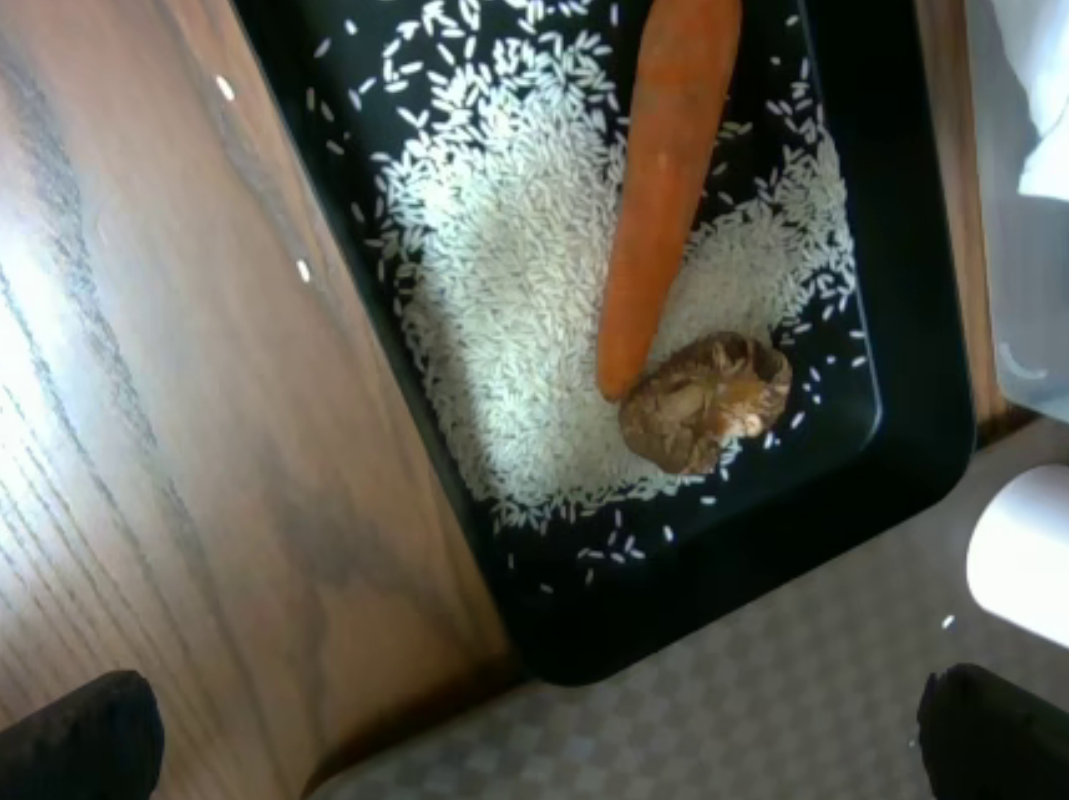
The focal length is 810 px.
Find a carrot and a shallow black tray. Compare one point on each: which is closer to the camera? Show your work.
Carrot: pixel (696, 16), depth ≈ 23.4 cm
Shallow black tray: pixel (873, 462), depth ≈ 32.9 cm
Depths: 23.4 < 32.9
Closer: carrot
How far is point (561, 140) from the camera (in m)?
0.257
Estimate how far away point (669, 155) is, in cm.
24.4
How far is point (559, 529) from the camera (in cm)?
29.9
